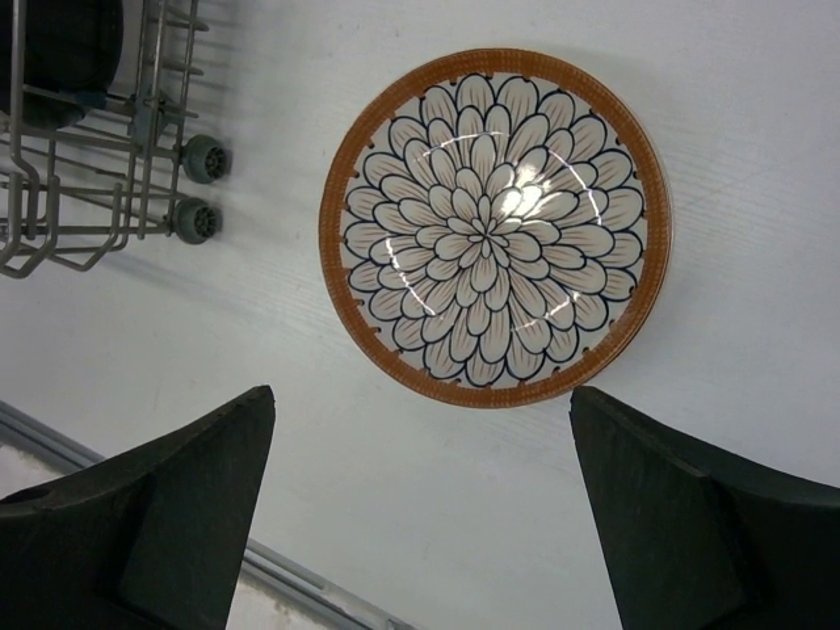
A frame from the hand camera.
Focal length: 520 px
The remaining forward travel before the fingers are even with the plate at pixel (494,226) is 18 centimetres.
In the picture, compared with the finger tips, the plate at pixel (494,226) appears higher.
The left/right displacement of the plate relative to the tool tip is 5 centimetres to the right.
